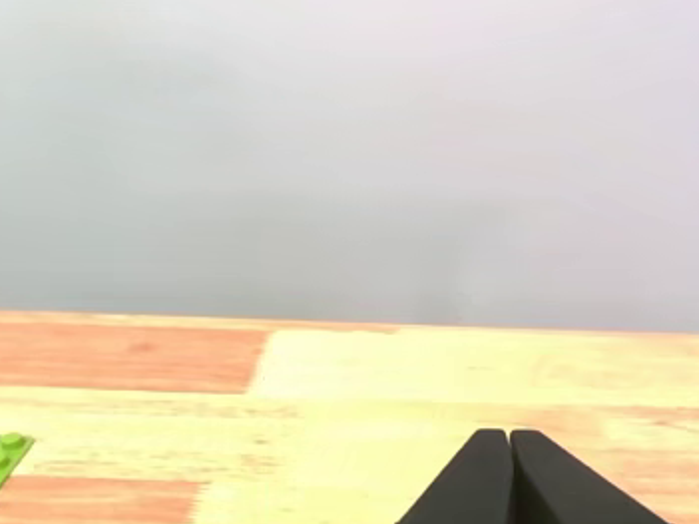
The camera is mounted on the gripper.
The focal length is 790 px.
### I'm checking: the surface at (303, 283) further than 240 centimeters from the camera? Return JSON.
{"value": false}

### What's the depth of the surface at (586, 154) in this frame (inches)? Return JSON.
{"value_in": 38.9}

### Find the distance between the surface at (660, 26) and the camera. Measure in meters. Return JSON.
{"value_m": 0.919}

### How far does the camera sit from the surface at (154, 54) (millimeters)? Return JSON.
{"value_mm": 1006}

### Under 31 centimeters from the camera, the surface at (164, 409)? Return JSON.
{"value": false}

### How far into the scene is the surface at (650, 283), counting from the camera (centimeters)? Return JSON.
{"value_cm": 104.2}

